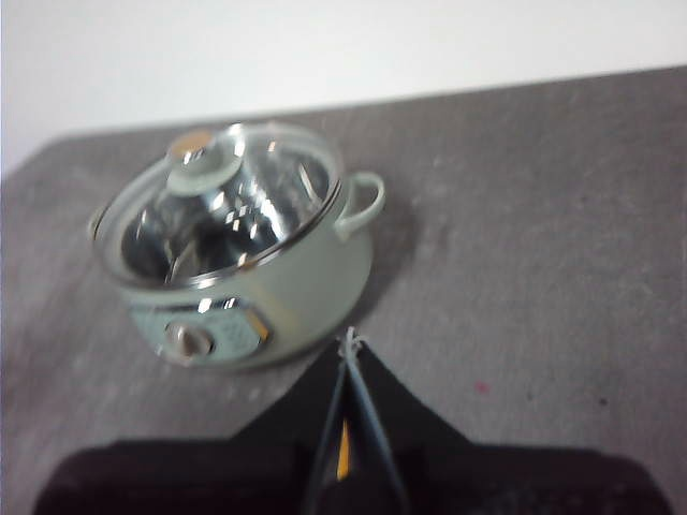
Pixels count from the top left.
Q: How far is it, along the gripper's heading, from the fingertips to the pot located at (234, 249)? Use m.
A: around 0.396 m
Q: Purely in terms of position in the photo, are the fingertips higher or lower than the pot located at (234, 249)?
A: lower
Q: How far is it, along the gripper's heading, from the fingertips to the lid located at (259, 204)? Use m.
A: around 0.392 m
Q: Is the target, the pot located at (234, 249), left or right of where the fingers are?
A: left
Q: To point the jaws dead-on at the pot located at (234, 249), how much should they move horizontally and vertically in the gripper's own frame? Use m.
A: left by 0.132 m; down by 0.118 m
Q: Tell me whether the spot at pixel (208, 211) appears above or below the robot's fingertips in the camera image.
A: above
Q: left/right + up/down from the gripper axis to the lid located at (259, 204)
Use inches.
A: left by 3.9 in; down by 2.5 in
